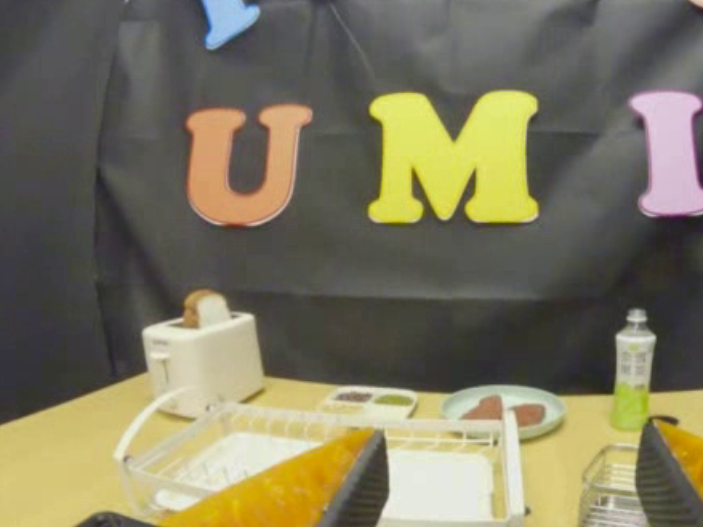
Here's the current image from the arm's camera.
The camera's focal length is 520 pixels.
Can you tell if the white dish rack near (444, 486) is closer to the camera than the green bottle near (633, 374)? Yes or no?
yes
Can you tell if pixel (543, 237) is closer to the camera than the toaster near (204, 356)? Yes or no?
no
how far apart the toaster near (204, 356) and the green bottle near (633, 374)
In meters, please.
0.659 m
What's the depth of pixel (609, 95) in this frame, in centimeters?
93.1 cm
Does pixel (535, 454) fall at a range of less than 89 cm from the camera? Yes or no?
yes
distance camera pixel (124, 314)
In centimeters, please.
122.4 cm
